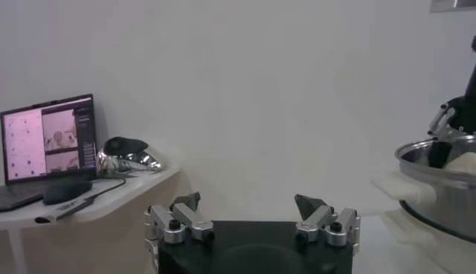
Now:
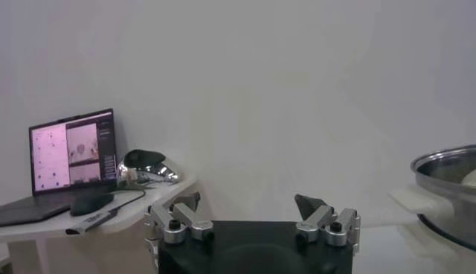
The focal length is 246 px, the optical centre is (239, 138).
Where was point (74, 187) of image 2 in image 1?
[51, 176]
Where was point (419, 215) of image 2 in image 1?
[401, 202]
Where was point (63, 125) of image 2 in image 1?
[39, 110]
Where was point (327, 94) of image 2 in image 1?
[314, 83]
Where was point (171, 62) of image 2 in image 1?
[155, 47]
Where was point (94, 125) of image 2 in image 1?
[71, 111]
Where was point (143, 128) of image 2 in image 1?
[125, 115]
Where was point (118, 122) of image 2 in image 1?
[98, 108]
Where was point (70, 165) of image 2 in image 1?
[46, 153]
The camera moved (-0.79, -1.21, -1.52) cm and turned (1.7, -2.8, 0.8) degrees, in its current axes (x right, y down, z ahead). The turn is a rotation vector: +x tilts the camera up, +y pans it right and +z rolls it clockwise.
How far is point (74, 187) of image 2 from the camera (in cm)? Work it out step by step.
Same point in image 1: (51, 176)
Lens distortion: small
Without the rotation = (51, 176) rotated by (-1.7, 2.8, -0.8) degrees = (69, 185)
Disparity in x = 69 - 74 = -5 px, too small to triangulate
Depth ≈ 82.8 cm
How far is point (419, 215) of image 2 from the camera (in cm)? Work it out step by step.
Same point in image 1: (401, 202)
Lens distortion: small
Without the rotation = (401, 202) rotated by (-1.7, 2.8, -0.8) degrees = (421, 210)
Disparity in y = 210 - 215 = -5 px, too small to triangulate
Depth ≈ 35.9 cm
